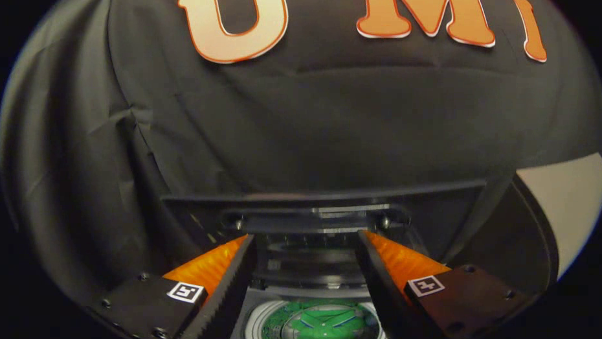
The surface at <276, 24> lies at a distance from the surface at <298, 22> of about 5.0 cm.
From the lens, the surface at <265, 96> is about 48.7 cm away.
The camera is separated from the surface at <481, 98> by 35.5 cm.
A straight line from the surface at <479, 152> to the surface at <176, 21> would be 97.7 cm long.
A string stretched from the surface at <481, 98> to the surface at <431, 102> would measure 15.5 cm.
